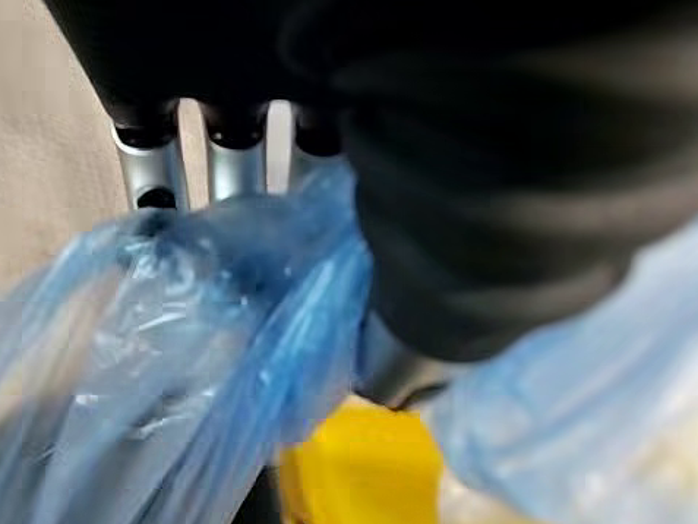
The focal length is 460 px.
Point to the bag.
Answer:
(128, 412)

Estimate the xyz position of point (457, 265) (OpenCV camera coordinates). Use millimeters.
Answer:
(16, 1, 70)

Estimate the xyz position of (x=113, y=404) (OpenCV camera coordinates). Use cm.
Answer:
(-4.4, 2.7, 8.1)

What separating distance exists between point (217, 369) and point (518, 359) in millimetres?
174

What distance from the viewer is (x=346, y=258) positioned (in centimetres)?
10.7

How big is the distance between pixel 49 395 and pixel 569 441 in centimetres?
23.4

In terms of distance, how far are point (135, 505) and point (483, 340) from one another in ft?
0.232

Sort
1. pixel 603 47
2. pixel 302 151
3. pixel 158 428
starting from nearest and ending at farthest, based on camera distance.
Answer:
pixel 603 47 → pixel 158 428 → pixel 302 151

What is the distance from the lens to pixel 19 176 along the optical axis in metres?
0.507

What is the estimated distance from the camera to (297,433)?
0.321 feet

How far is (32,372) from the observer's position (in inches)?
3.14

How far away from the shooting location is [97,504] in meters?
0.077

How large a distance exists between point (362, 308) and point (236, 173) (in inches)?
2.34

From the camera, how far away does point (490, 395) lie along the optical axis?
21.4 centimetres

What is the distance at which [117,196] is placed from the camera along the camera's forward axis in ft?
1.931

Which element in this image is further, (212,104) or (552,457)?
(552,457)

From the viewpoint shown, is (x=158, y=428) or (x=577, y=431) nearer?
(x=158, y=428)

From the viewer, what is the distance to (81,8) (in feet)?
0.222
